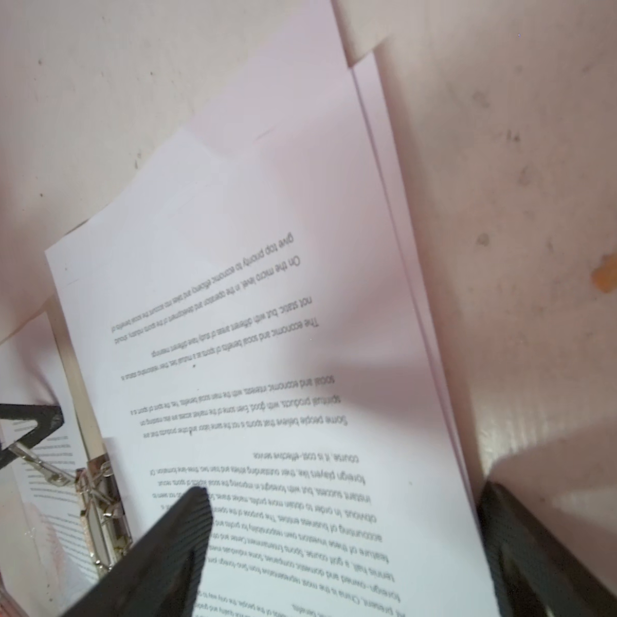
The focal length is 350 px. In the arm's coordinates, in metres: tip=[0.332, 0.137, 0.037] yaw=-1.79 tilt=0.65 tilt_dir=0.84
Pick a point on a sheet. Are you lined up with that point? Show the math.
Sheet: at (24, 369)
Going straight down, the gripper lands at: (378, 460)
Error right in the image ≈ -0.334 m
Error up in the image ≈ -0.031 m, after correcting for the viewing angle (in raw pixels, the point is above the landing spot)
Image right, in the arm's axes = (cos(yaw), sin(yaw)) = (cos(-1.79), sin(-1.79)) = (-0.217, -0.976)
Image up, in the arm's axes = (-sin(yaw), cos(yaw)) = (0.976, -0.217)
Move = error right · image right + error up · image up = -0.334 · (-0.217, -0.976) + (-0.031) · (0.976, -0.217) = (0.042, 0.333) m
Goal = tip + move = (0.332, 0.137) + (0.042, 0.333) = (0.374, 0.470) m
Length of the move = √(0.042² + 0.333²) = 0.336 m
Lined up (within 0.02 m)? 0.336 ≥ 0.02, so no
